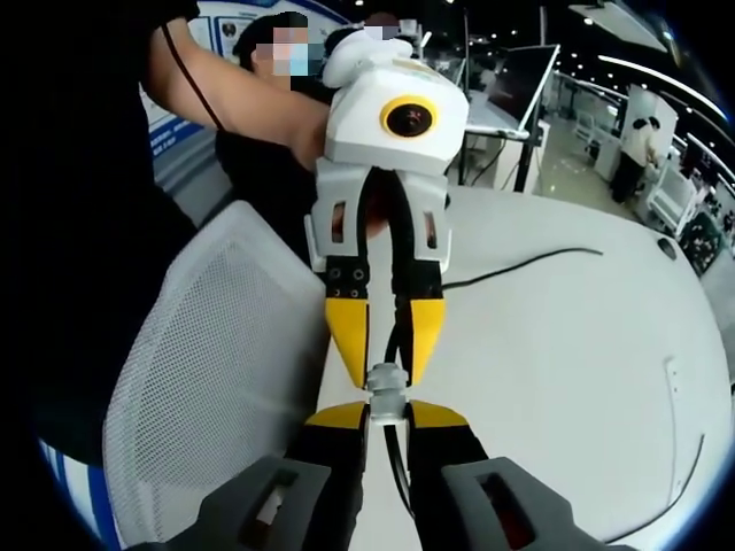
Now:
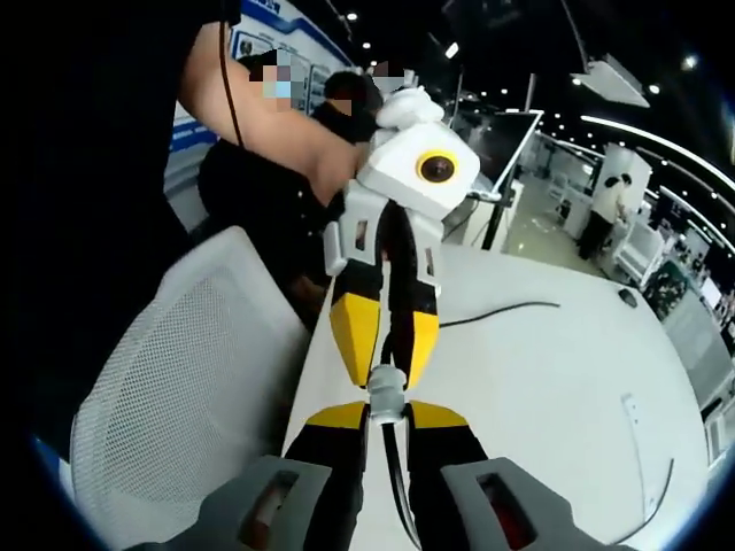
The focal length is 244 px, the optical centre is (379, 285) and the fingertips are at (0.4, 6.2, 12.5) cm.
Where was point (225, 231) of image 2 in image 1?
[229, 207]
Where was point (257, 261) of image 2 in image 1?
[269, 231]
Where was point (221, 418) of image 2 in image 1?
[254, 392]
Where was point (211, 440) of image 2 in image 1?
[247, 415]
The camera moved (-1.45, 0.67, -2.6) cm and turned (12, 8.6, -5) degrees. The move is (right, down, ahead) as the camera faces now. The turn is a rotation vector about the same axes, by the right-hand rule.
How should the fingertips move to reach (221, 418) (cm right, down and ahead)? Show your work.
In image 1: (254, 392)
Lens distortion: too large to triangulate
Depth by eye ≈ 20.1 cm
Right of the camera ≈ -17.8 cm
Down from the camera ≈ 15.0 cm
Offset = (right, down, depth) − fingertips = (-17.8, 15.0, 20.1) − (0.4, 6.2, 12.5) = (-18.2, 8.8, 7.6) cm
Would closing now pinch that exact spot? no
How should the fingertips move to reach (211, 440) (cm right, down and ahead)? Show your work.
In image 1: (247, 415)
Lens distortion: too large to triangulate
Depth by eye ≈ 17.6 cm
Right of the camera ≈ -18.1 cm
Down from the camera ≈ 16.8 cm
Offset = (right, down, depth) − fingertips = (-18.1, 16.8, 17.6) − (0.4, 6.2, 12.5) = (-18.5, 10.6, 5.1) cm
Would closing now pinch that exact spot? no
